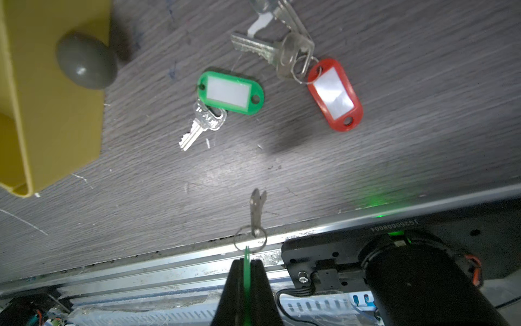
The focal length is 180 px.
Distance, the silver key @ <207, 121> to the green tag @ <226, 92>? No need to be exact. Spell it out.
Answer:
twenty-nine millimetres
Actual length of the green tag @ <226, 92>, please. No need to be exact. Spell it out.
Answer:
forty-nine millimetres
